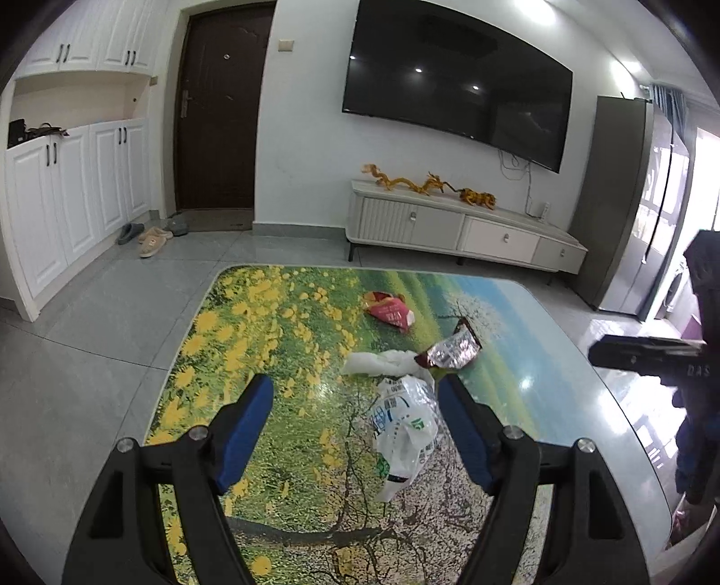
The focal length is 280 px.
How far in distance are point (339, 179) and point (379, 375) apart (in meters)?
1.510

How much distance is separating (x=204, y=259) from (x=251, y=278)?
1.211 metres

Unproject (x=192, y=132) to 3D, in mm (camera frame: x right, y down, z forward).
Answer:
(-1406, -1470, 1722)

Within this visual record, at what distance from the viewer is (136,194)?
5.219 ft

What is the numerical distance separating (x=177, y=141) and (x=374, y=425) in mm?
2665

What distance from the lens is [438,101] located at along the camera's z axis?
1.223 m

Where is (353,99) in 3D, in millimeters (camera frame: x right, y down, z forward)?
(-16, -1105, 1204)

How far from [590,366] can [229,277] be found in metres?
0.595

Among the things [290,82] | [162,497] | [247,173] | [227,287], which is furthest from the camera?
[247,173]

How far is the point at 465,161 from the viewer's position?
1.492m

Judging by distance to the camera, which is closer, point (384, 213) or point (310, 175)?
point (384, 213)

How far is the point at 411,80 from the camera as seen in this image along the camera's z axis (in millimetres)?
1145

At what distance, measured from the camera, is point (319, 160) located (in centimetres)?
146.6

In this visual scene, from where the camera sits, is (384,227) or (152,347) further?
(384,227)

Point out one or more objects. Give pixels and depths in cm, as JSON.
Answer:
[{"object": "red packet", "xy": [389, 311], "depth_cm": 34.1}, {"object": "flower-print table", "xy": [252, 342], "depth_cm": 29.4}, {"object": "TV cabinet", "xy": [459, 225], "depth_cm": 144.8}, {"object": "crumpled white tissue", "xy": [378, 362], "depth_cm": 26.7}, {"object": "brown-and-silver snack wrapper", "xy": [452, 351], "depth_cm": 26.9}, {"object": "white printed plastic bag", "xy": [403, 425], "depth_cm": 18.6}]

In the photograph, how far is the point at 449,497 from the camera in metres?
0.173

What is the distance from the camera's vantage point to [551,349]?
0.344 meters

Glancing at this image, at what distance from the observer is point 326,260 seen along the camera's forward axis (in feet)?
4.956
